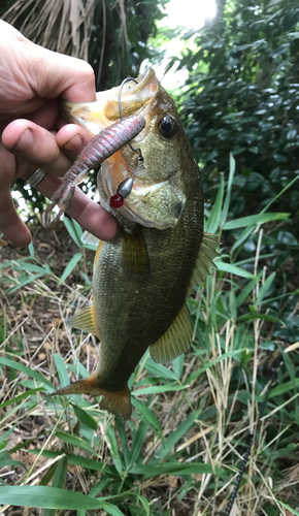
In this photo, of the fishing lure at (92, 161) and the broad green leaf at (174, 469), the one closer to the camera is the fishing lure.
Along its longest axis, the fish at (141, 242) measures 25.7 cm.
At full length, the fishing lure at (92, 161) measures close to 7.8 cm.
